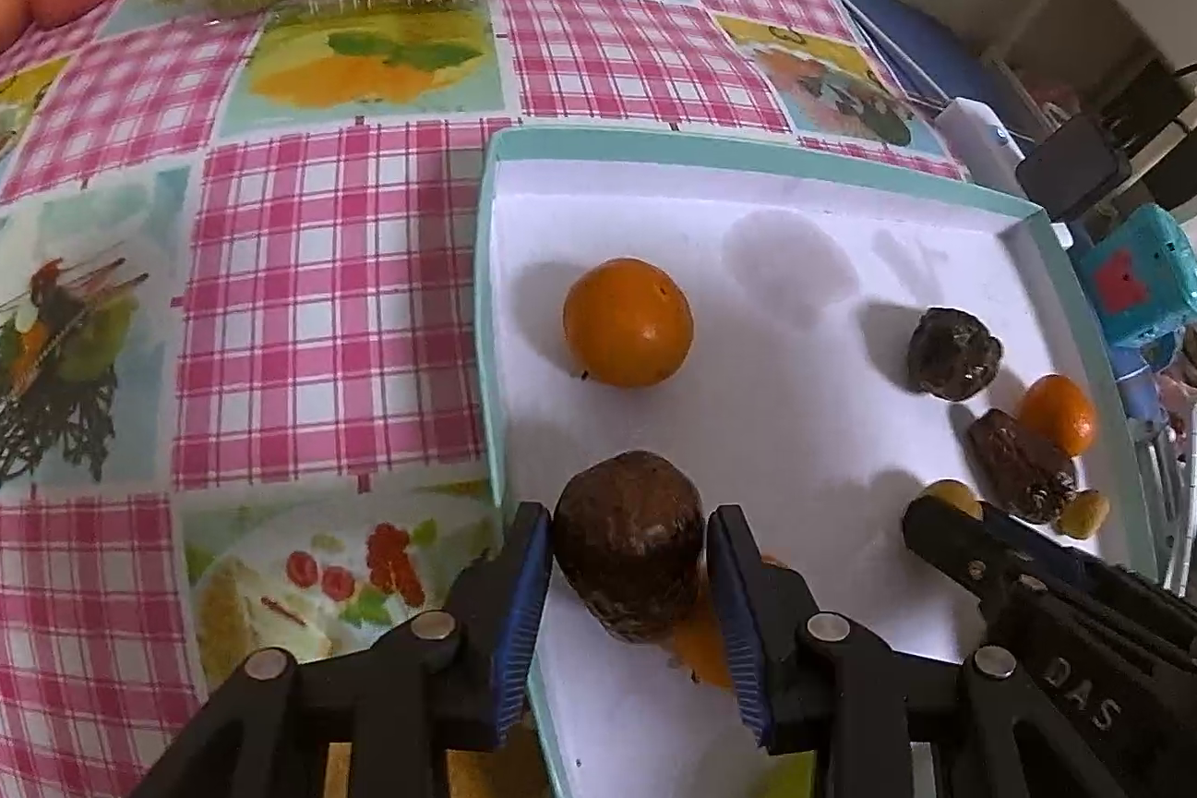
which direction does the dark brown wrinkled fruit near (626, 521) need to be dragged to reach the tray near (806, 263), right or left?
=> Right
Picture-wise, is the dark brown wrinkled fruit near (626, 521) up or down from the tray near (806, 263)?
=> Down
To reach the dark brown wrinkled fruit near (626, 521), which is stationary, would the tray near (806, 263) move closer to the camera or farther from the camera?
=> Closer
